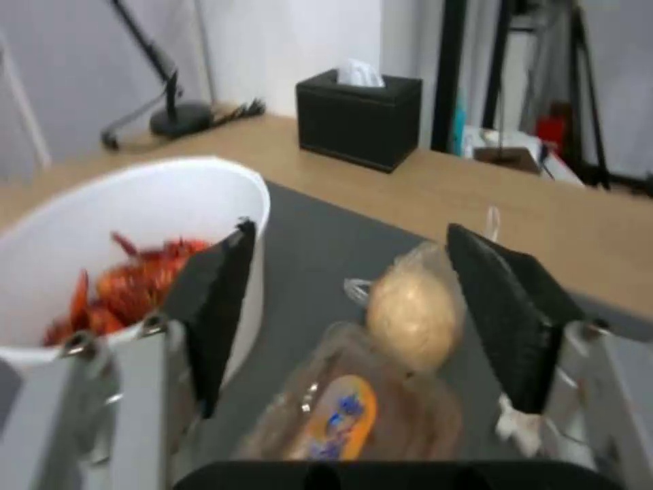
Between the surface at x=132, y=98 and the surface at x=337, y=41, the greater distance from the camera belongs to the surface at x=132, y=98.
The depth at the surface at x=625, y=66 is 211 cm.
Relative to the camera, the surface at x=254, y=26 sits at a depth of 80 cm.
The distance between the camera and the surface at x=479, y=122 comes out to 121 cm.
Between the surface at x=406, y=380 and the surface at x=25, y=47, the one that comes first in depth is the surface at x=406, y=380.
